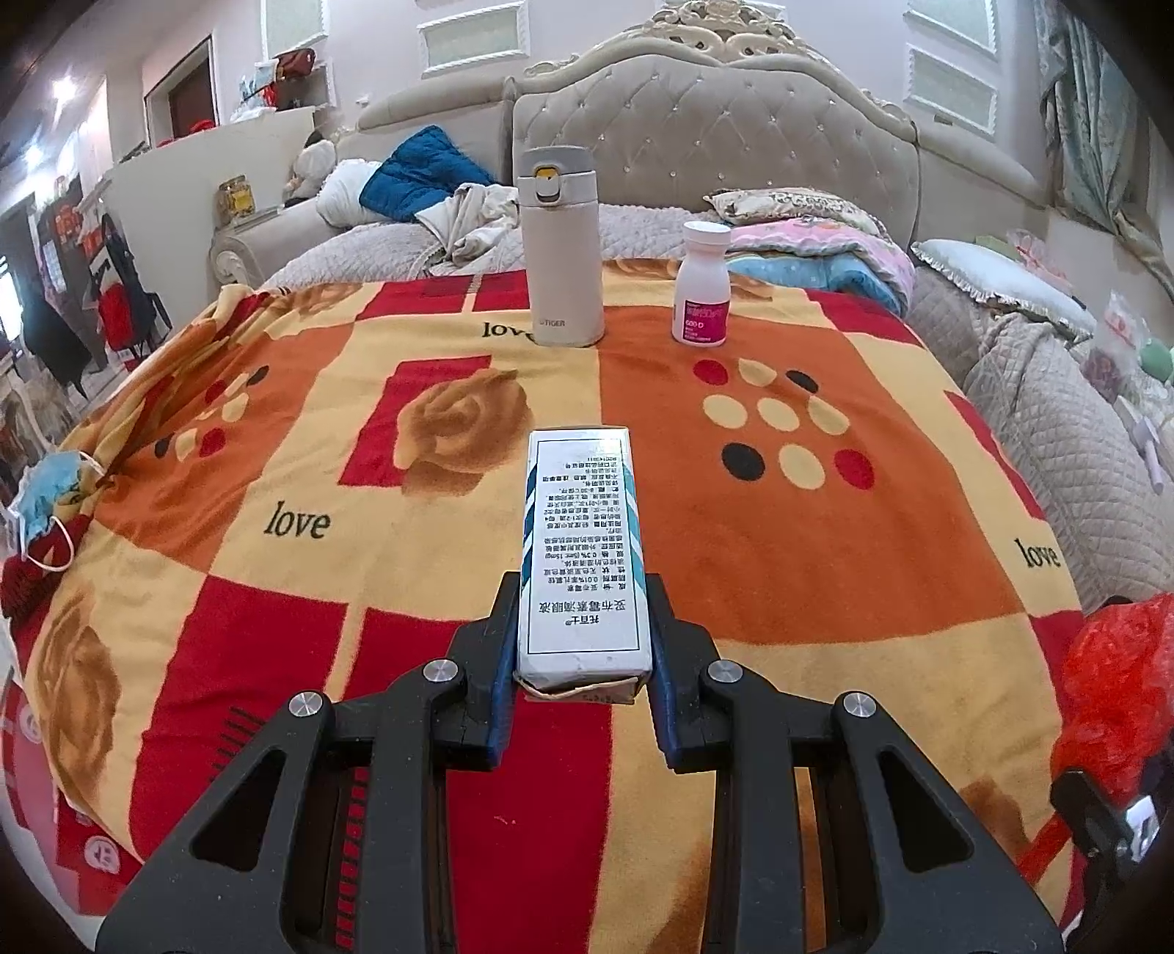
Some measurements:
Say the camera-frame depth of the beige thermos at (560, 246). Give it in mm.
about 321 mm
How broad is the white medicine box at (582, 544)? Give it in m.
about 0.028 m
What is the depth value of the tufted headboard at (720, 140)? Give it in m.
about 1.102 m
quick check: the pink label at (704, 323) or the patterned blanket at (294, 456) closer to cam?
the patterned blanket
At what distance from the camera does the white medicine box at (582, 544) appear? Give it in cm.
about 10.6 cm
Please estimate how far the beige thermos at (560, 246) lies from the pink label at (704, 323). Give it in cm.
about 13.7 cm
